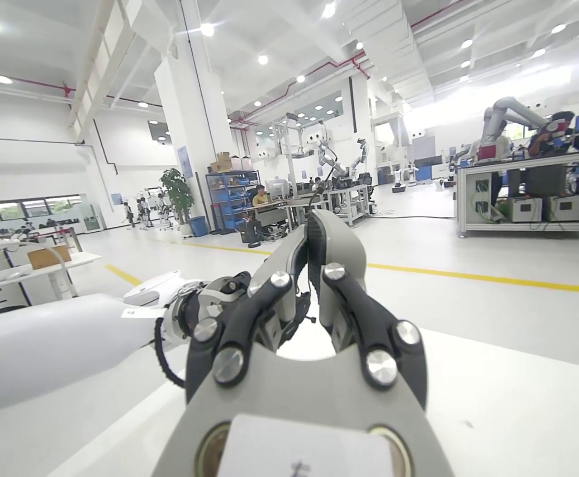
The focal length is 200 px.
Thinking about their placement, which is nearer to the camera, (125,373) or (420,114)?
(125,373)

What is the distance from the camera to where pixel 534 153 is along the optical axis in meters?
2.430

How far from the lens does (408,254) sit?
240.4 centimetres

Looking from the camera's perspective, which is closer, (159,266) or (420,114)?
(159,266)

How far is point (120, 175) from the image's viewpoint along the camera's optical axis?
6596 millimetres

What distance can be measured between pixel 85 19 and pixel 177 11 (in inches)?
71.44

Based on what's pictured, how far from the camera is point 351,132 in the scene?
6.319 metres

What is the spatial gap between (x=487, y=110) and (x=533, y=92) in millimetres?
4348

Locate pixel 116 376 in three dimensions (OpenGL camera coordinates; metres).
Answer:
(-1.219, -0.987, -1.293)

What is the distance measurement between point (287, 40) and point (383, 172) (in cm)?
438.6

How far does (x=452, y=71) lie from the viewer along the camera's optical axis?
5790 mm

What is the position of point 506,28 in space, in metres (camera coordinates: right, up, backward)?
(4.650, 4.525, -4.637)

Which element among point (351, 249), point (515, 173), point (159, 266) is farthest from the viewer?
point (159, 266)

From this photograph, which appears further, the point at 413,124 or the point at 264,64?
the point at 413,124

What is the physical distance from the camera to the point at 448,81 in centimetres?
595.2

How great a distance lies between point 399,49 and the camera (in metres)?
4.496

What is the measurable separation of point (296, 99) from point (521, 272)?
707.7 cm

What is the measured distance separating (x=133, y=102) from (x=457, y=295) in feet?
29.085

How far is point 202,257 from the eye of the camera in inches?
135.85

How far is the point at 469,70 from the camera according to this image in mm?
5664

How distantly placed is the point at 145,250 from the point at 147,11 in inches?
176.52

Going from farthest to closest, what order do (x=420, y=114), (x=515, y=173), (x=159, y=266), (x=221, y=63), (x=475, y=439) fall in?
1. (x=420, y=114)
2. (x=221, y=63)
3. (x=159, y=266)
4. (x=515, y=173)
5. (x=475, y=439)

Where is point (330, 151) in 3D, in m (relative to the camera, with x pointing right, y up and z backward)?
(0.475, 1.410, -3.963)
